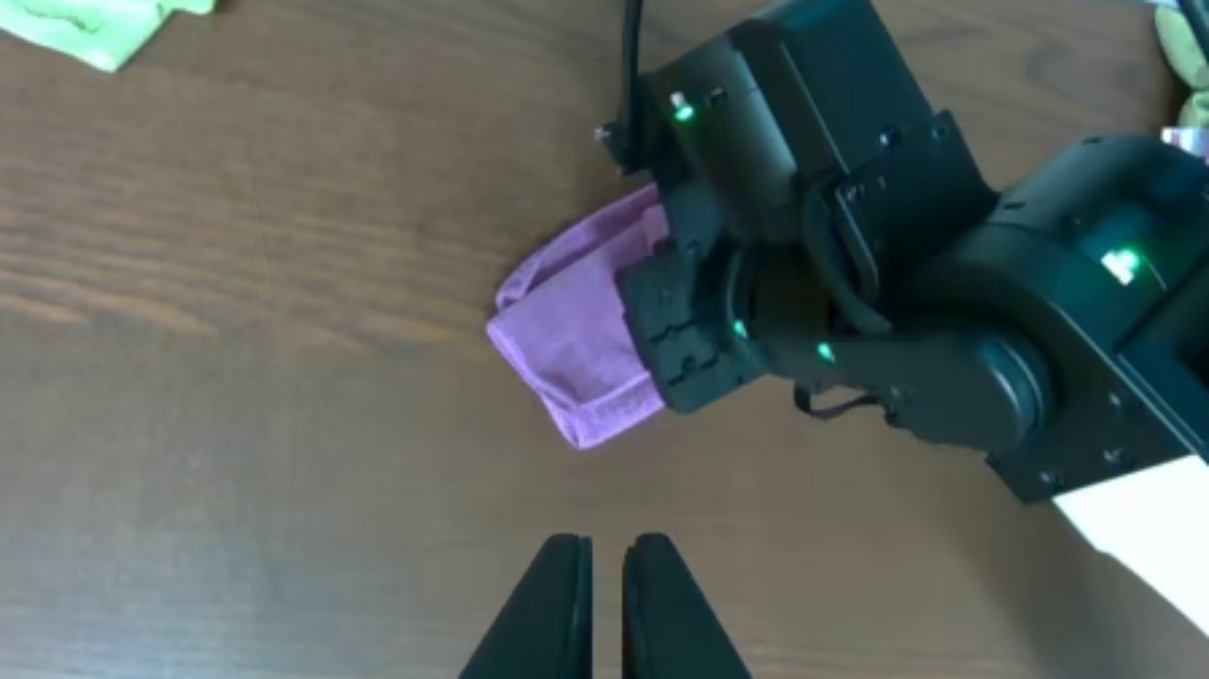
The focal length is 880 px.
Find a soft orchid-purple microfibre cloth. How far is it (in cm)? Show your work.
Position in the image: (556, 330)
Edges: (558, 238), (659, 407)
Size in the image = sqrt((659 - 558)**2 + (407 - 238)**2) = 197 px
Physical size ~ 10.8 cm
Distance = focal length * physical size / size in the image = 880 * 10.8 / 197 = 48.2 cm
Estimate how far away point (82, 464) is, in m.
0.411
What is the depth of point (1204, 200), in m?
0.205
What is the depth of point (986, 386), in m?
0.198
